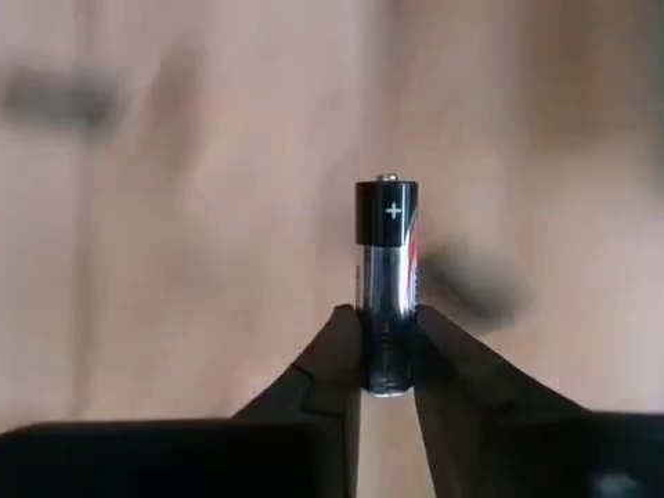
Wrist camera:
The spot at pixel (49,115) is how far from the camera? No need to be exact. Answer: From where the picture was taken, the spot at pixel (49,115) is about 0.14 m away.
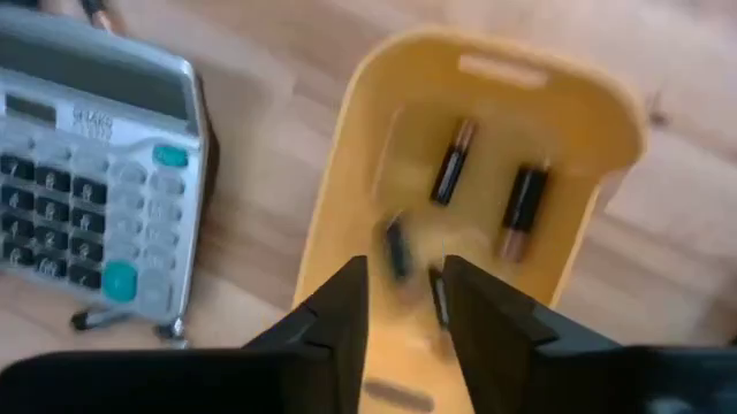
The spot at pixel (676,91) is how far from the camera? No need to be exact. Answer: From where the picture was taken, the spot at pixel (676,91) is about 0.17 m away.
